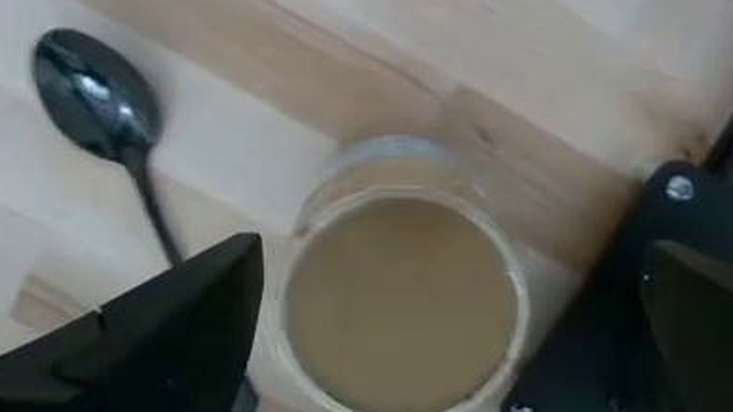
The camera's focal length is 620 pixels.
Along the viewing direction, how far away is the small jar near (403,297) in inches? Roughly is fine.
About 5 in.
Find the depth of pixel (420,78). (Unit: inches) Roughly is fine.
About 9 in.
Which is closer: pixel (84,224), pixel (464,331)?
Pixel (464,331).
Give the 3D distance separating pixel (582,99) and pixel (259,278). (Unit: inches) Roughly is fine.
About 7 in.
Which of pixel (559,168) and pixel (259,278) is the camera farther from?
Pixel (559,168).
